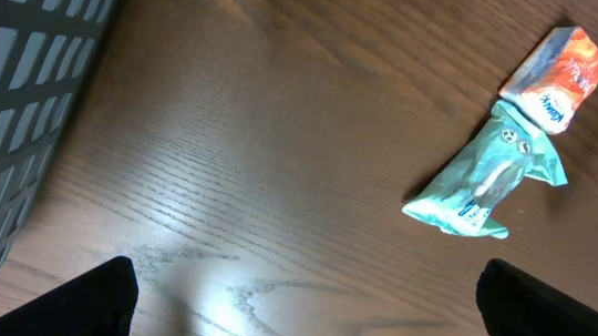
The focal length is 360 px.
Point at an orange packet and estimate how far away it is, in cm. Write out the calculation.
Location: (566, 67)
Opposite edges: (527, 116), (589, 38)
Size in pixels = sqrt((589 - 527)**2 + (116 - 38)**2) = 100 px
Actual size ~ 7.4 cm
Depth = focal length * actual size / size in pixels = 360 * 7.4 / 100 = 26.6 cm
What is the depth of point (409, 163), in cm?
31.2
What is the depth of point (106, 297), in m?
0.087
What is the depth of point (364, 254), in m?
0.325
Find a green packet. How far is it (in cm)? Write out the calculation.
Location: (509, 152)
Opposite edges: (451, 233), (541, 130)
Size in pixels = sqrt((541 - 451)**2 + (233 - 130)**2) = 137 px
Actual size ~ 11.0 cm
Depth = focal length * actual size / size in pixels = 360 * 11.0 / 137 = 28.9 cm
